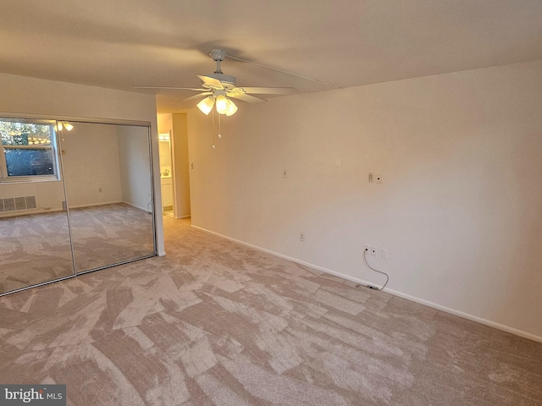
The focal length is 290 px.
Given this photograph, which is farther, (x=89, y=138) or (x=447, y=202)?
(x=89, y=138)

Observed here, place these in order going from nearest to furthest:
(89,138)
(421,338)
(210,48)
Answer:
(210,48) → (421,338) → (89,138)

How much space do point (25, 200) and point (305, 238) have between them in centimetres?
332

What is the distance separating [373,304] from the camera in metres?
3.01

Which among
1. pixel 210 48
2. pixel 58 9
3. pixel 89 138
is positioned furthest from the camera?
pixel 89 138

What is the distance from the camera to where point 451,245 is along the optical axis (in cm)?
280

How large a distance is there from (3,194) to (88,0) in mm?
2728

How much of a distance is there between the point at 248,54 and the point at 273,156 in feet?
6.74

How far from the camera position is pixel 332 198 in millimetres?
3611

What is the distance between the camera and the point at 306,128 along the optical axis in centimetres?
373

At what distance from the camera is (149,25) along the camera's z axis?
67.0 inches

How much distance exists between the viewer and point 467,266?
2.73 meters

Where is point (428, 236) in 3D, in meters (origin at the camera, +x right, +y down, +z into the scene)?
(1.58, 0.33, 2.93)

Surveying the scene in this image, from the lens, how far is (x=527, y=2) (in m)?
1.39

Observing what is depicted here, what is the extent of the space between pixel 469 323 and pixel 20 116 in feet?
15.9

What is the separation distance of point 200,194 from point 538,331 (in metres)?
4.94

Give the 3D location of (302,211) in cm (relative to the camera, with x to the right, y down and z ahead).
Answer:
(43, 12, 397)

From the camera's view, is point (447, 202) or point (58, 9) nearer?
point (58, 9)

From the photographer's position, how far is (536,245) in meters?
2.40

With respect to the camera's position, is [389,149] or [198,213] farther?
[198,213]

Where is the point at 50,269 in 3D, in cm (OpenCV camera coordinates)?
(-267, 80, 354)

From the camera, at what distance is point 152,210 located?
13.8 ft

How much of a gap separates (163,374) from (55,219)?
8.23 ft
